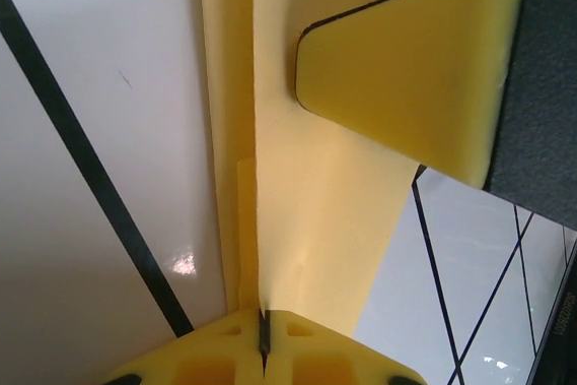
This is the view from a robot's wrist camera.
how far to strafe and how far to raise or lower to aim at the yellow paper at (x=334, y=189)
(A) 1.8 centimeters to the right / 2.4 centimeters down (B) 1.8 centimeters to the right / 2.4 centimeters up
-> B
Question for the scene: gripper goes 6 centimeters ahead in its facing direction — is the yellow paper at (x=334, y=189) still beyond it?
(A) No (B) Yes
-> A
